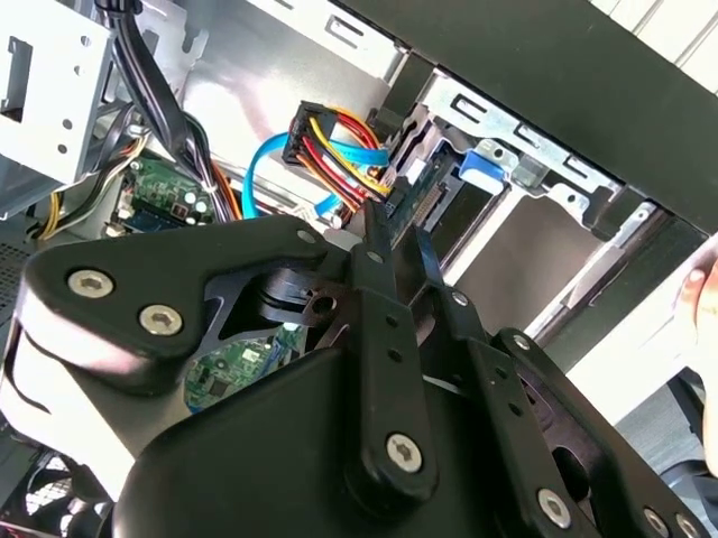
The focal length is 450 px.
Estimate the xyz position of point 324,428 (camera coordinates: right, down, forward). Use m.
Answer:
(-0.005, 0.026, 0.071)

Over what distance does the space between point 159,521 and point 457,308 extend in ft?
0.288

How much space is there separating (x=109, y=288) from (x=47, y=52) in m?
0.124

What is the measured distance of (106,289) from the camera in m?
0.070

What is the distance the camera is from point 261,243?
0.327ft

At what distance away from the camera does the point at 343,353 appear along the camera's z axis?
8.8 centimetres

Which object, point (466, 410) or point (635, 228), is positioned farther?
point (635, 228)

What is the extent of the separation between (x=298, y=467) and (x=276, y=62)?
0.949 ft

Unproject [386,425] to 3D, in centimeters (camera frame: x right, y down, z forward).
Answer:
(0.4, 2.4, 6.8)

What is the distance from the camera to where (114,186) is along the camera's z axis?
329 millimetres

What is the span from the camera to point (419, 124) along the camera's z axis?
22.0 cm

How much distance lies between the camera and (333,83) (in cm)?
30.2

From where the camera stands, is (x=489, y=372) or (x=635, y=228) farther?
(x=635, y=228)

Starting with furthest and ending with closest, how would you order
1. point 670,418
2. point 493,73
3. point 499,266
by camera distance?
point 670,418
point 499,266
point 493,73

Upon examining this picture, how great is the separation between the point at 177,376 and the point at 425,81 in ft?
0.386

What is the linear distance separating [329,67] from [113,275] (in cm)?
26.3

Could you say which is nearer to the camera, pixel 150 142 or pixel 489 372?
pixel 489 372

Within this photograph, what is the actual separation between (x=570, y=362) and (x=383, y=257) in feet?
0.399

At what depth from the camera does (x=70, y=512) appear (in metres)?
0.328

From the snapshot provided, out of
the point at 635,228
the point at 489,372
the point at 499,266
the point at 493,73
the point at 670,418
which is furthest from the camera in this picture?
the point at 670,418

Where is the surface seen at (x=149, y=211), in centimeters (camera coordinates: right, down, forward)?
(-15.4, -4.1, 32.7)

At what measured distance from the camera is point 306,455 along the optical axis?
6.6 cm

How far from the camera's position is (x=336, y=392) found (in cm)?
7.9
